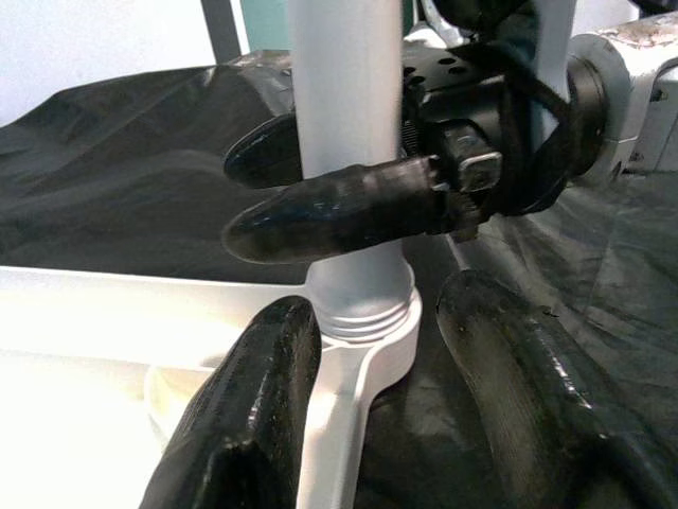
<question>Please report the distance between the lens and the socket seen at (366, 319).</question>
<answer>17.4 cm.</answer>
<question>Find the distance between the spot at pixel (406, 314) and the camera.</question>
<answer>18.3 cm.</answer>
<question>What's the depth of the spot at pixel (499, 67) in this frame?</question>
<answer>13.4 cm.</answer>
